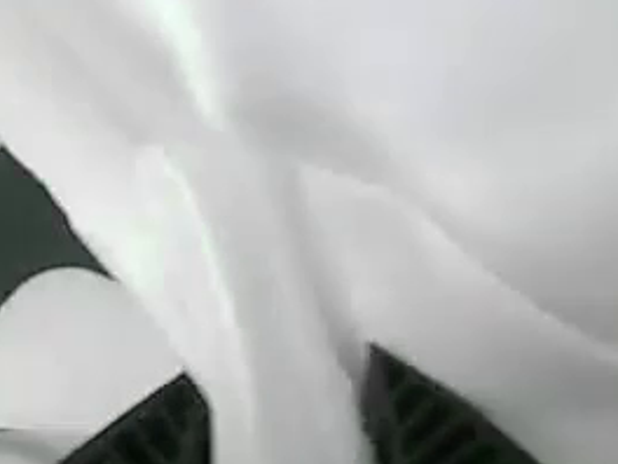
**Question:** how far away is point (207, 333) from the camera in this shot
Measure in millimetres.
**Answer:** 126 mm

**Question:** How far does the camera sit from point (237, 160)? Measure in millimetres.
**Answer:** 123 mm

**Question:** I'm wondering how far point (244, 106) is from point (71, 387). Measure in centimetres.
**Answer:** 4.5 cm

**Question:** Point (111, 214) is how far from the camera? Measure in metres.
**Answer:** 0.127 m

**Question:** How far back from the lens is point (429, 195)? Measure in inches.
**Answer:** 4.9 in

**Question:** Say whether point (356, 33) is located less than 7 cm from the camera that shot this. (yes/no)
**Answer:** no

